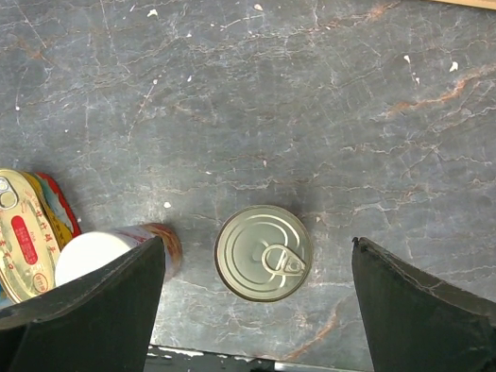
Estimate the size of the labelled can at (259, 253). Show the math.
Physical size ≈ 7.3 cm
Opposite edges: (214, 253), (312, 253)
Apparent size = 312 − 214 = 98 px
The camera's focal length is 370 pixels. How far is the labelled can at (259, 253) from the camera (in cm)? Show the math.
Distance = focal length × physical size / apparent size = 370 × 7.3 / 98 = 27.6 cm
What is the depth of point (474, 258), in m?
0.37
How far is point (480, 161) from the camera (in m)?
0.37
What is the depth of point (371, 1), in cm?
37.3
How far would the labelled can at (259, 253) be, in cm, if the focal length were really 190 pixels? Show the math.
Distance = focal length × physical size / apparent size = 190 × 7.3 / 98 = 14.2 cm
